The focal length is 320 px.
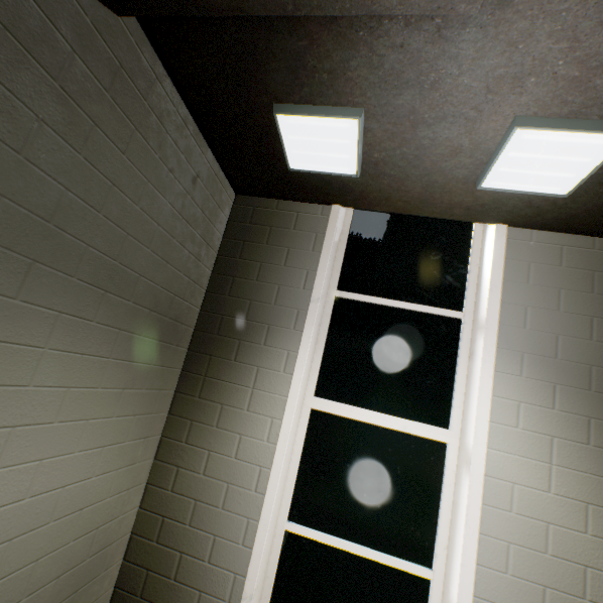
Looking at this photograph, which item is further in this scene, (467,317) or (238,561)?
(467,317)

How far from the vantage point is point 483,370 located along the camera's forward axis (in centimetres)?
221

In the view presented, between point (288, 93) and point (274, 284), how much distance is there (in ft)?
4.32

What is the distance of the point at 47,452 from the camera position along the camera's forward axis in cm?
148

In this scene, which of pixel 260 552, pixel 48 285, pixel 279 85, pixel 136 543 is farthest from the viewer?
pixel 136 543

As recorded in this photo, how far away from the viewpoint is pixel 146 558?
2187 mm

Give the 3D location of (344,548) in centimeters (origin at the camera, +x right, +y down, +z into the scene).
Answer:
(29, 169, 219)

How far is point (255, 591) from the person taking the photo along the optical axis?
2.05m

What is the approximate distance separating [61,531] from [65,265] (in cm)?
140

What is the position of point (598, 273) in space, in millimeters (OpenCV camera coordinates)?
(2069, -192, 2304)

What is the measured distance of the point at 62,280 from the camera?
1.41 m

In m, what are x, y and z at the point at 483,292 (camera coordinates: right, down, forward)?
(1.34, -0.06, 2.42)

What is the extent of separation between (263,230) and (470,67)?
175cm

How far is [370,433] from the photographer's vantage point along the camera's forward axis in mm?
2389

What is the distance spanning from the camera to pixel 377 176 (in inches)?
89.3

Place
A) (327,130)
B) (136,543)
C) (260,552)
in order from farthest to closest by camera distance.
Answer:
1. (136,543)
2. (260,552)
3. (327,130)

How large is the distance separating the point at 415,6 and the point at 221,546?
303 centimetres

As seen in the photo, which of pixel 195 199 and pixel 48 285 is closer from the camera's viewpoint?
pixel 48 285

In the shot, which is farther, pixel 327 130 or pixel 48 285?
pixel 327 130

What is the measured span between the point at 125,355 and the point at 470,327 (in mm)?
2399

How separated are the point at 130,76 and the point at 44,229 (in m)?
0.88

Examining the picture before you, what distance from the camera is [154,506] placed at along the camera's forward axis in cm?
227

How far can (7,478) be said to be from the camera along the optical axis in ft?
4.32
